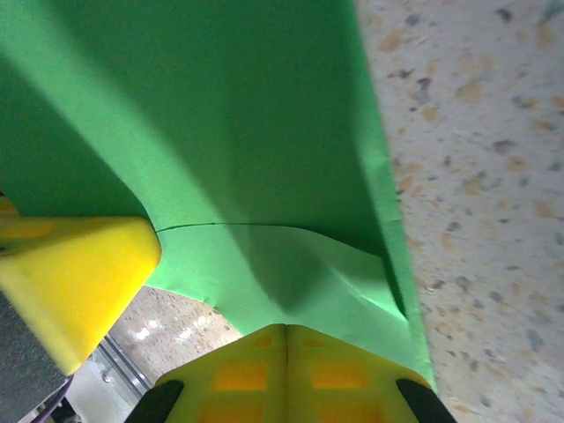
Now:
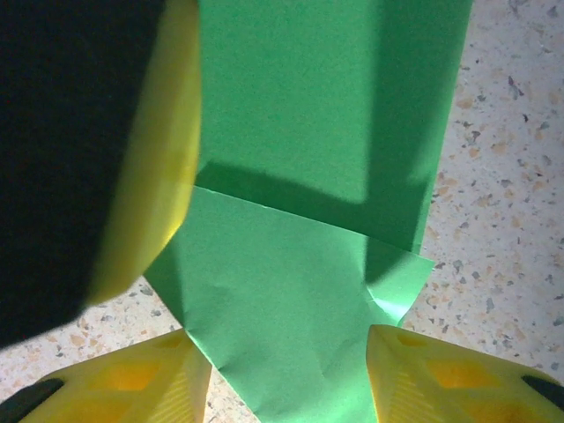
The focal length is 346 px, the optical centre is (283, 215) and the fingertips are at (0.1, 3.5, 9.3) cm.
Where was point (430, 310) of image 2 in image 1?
[445, 341]
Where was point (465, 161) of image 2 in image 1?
[423, 131]
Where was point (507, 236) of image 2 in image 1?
[533, 234]
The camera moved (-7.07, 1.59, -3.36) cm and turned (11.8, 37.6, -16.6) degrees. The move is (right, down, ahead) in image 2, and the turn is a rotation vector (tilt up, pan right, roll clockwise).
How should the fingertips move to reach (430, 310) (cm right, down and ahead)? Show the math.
In image 1: (445, 341)
Lens distortion: small
With the camera's turn undone = (445, 341) rotated by (-11.8, -37.6, 16.6) degrees = (156, 433)
Shift in x = 156 - 430 = -274 px
Pixels from centre = 156 - 283 = -127 px
Depth = (focal length * move right - pixels from centre * move ahead) / shift = (346 * (-7.07) - (-127) * (-3.36)) / (-274) = (-2446.22 - 426.72) / (-274) = -2872.94 / (-274) = 10.5 cm
Right of the camera = (x - centre x) * depth / focal length = (430 - 283) * 10.5 / 346 = 4.5 cm
Down from the camera = (y - centre y) * depth / focal length = (310 - 215) * 10.5 / 346 = 2.9 cm
Offset = (right, down, depth) - fingertips = (4.5, 2.9, 10.5) - (0.1, 3.5, 9.3) = (4.4, -0.6, 1.2) cm
Is that point where the fingertips would close? maybe
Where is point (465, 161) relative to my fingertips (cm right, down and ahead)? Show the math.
In image 1: (423, 131)
Lens distortion: small
With the camera's turn undone = (423, 131) rotated by (-11.8, -37.6, 16.6) degrees = (195, 215)
Shift in x = 195 - 465 = -270 px
Pixels from centre = 195 - 283 = -88 px
Depth = (focal length * move right - pixels from centre * move ahead) / shift = (346 * (-7.07) - (-88) * (-3.36)) / (-270) = (-2446.22 - 295.68) / (-270) = -2741.9 / (-270) = 10.2 cm
Right of the camera = (x - centre x) * depth / focal length = (465 - 283) * 10.2 / 346 = 5.4 cm
Down from the camera = (y - centre y) * depth / focal length = (161 - 215) * 10.2 / 346 = -1.6 cm
Offset = (right, down, depth) - fingertips = (5.4, -1.6, 10.2) - (0.1, 3.5, 9.3) = (5.3, -5.1, 0.9) cm
Is that point where the fingertips would close? no
